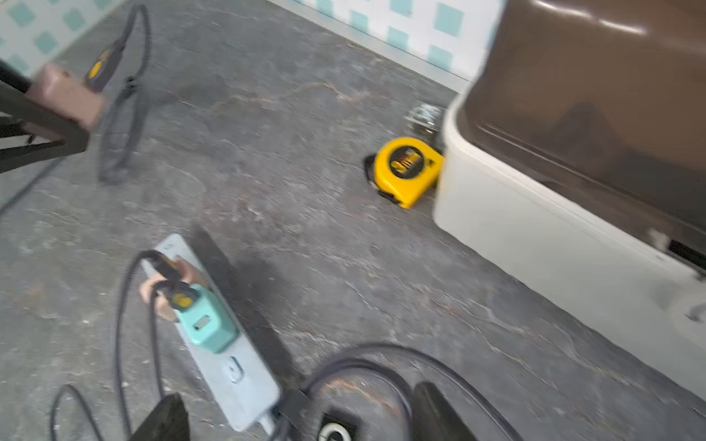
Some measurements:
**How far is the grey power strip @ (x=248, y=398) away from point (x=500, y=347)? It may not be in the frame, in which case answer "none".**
18.0 cm

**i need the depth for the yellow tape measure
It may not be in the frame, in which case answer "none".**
35.1 cm

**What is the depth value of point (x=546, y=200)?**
23.7 cm

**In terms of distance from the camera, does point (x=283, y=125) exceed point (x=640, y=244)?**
Yes

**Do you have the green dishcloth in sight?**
No

